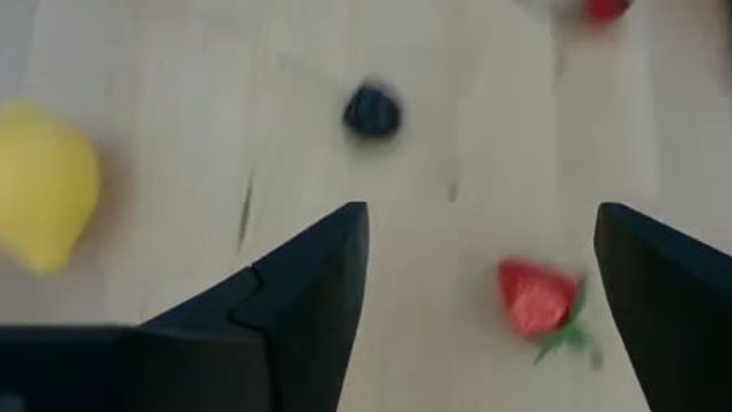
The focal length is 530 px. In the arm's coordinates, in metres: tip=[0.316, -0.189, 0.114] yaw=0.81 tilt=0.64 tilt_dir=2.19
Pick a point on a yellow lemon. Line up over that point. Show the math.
Yellow lemon: at (28, 179)
Going straight down, the gripper lands at: (409, 257)
Gap right in the image: about -0.132 m
Gap up in the image: about 0.023 m
Image right, in the arm's axes = (cos(yaw), sin(yaw)) = (cos(0.81), sin(0.81)) = (0.689, 0.724)
Image up, in the arm's axes = (-sin(yaw), cos(yaw)) = (-0.724, 0.689)
Move = gap right * image right + gap up * image up = -0.132 * (0.689, 0.724) + 0.023 * (-0.724, 0.689) = (-0.108, -0.080) m
Goal = tip + move = (0.316, -0.189) + (-0.108, -0.080) = (0.208, -0.269) m
Distance to move = sqrt((-0.108)^2 + (-0.080)^2) = 0.134 m
Lined up to begin with (within 0.02 m)? 0.134 >= 0.02, so no
